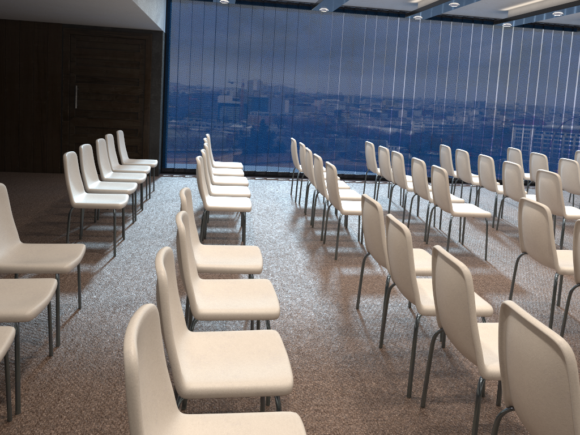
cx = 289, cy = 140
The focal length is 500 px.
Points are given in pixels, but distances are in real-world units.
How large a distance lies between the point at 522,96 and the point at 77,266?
28.5 ft

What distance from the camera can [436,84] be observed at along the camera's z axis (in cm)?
942

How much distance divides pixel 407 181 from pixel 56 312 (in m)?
4.84

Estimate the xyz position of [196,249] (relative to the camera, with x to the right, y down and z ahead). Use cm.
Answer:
(-63, 73, 334)

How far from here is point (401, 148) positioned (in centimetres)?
927

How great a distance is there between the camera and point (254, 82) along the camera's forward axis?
8792mm

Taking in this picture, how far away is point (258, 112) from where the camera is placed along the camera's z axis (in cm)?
884

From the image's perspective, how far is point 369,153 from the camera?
24.2 ft

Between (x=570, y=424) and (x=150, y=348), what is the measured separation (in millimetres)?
1268

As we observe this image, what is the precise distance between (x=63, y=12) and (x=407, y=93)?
19.2ft

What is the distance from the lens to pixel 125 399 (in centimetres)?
246

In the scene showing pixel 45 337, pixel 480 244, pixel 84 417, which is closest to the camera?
pixel 84 417

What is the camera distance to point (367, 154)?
24.4ft

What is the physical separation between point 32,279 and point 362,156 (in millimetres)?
7087

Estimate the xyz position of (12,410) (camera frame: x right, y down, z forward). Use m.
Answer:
(-1.30, 1.27, 2.33)

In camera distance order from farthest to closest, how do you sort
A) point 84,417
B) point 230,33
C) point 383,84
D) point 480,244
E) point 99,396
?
point 383,84
point 230,33
point 480,244
point 99,396
point 84,417

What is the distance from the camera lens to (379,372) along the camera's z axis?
2.83 meters

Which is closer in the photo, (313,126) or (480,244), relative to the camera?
(480,244)

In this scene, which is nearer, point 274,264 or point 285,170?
point 274,264

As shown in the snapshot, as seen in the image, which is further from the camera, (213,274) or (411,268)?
(213,274)

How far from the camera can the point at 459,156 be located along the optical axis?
707 cm

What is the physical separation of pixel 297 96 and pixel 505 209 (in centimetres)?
389

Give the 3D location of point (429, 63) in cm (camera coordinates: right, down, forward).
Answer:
(257, -144, 919)
